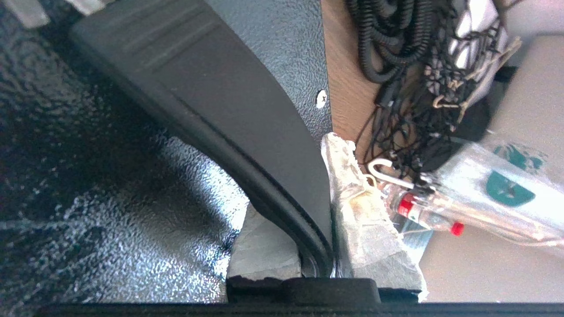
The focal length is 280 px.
Q: How far into the scene is the plastic bottle at 428,218, counting from the camera?
[1] 122.1 cm
[2] 72.5 cm
A: [2] 72.5 cm
Q: How far into the scene is the spot at 440,186, counting from the camera?
[1] 581.5 cm
[2] 275.6 cm
[3] 61.9 cm
[4] 130.6 cm
A: [3] 61.9 cm
Q: How far into the scene is the spot at 360,42, counting from the camera?
[1] 32.8 cm
[2] 51.2 cm
[3] 21.0 cm
[4] 80.0 cm
A: [2] 51.2 cm
Q: How far into the scene is the spot at 532,74, counting from the camera?
[1] 33.3 cm
[2] 75.3 cm
[3] 50.1 cm
A: [2] 75.3 cm
Q: How far into the scene is the spot at 536,154, counting from the camera?
[1] 66.4 cm
[2] 127.1 cm
A: [1] 66.4 cm
Q: How far into the scene is the spot at 528,159, counting from the camera?
[1] 63.1 cm
[2] 112.5 cm
A: [1] 63.1 cm
